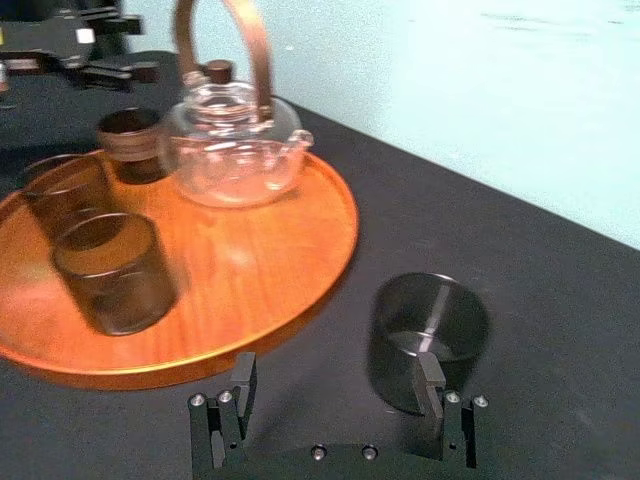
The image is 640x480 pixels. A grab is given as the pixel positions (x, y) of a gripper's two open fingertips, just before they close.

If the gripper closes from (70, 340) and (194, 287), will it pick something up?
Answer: No

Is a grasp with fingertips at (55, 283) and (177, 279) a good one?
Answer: Yes

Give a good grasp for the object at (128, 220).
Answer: [[51, 301], [180, 251]]

